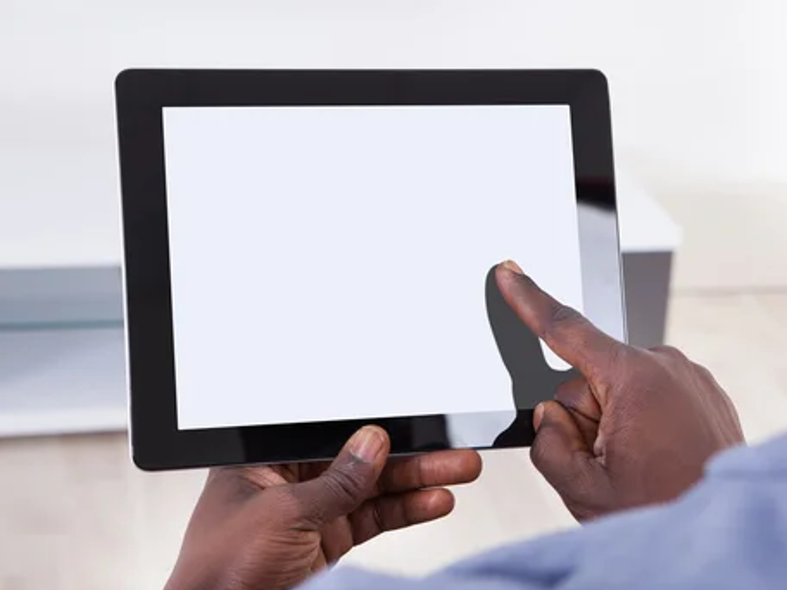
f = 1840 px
To fit around the digital tablet at 354,256, the fingers should spread 243 mm.
The camera sees the digital tablet at 354,256 at a depth of 903 mm.
